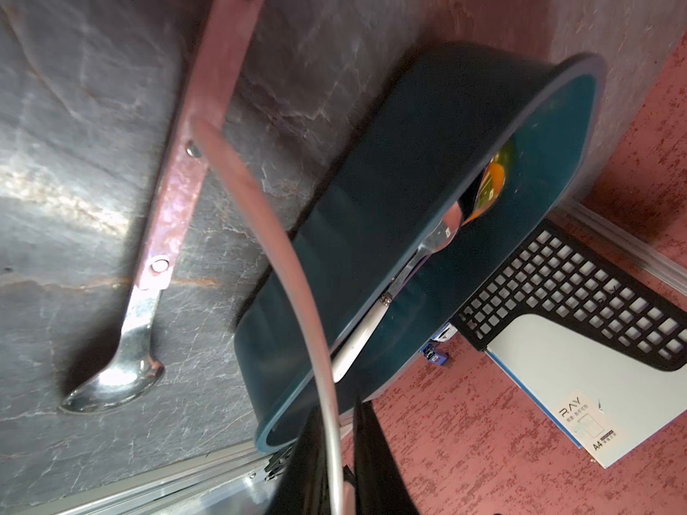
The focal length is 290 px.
Input: does the surface at <485, 492> sit further than 200 centimetres away from the lens
Output: No
Input: Find the depth of the surface at <159, 480>. Measure in cm. A rough figure will do.
Output: 27 centimetres
Input: How far is the surface at <60, 169> from me, looking through this camera, in cm? A rough figure will do.
Output: 9 centimetres
Input: How far off is the surface at <183, 419> from whoever took this picture, in cm? A rough figure will do.
Output: 23 centimetres
